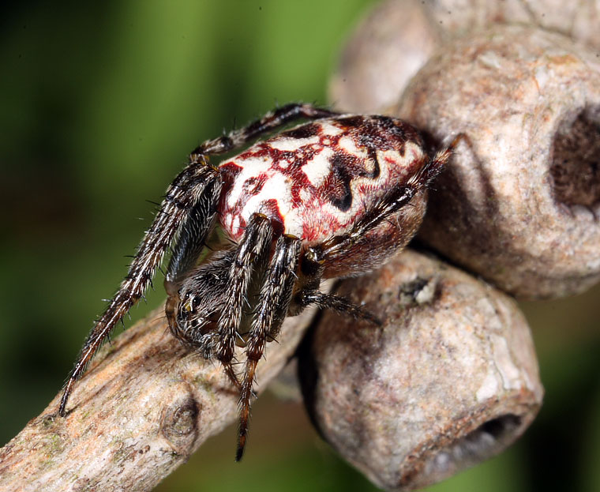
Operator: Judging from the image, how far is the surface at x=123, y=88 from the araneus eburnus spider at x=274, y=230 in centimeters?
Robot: Somewhere around 1.4 cm.
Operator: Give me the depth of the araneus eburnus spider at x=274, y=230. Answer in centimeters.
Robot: Roughly 2.3 cm from the viewpoint.
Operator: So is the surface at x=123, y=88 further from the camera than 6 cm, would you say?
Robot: nope
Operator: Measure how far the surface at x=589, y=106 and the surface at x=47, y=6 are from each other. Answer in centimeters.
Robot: Approximately 1.9 cm.
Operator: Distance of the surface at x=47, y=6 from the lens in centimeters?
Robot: Depth: 3.3 cm.
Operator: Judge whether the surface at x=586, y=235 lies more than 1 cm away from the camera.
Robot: yep
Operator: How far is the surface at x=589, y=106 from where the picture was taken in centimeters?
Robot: Around 2.4 cm.
